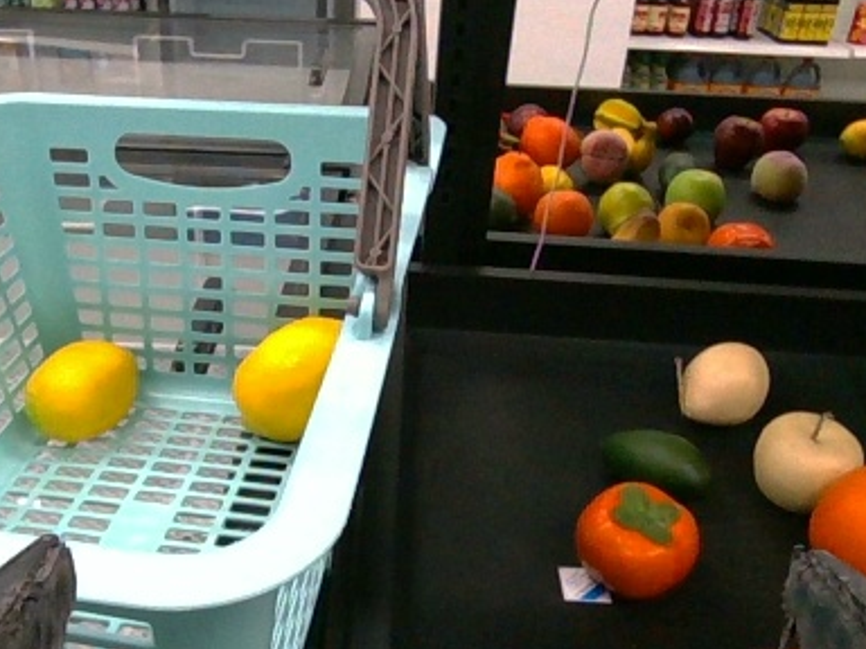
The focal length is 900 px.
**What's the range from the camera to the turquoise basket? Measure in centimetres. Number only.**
49.2

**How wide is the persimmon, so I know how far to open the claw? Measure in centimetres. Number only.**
8.4

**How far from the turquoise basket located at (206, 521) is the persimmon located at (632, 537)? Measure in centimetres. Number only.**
32.3

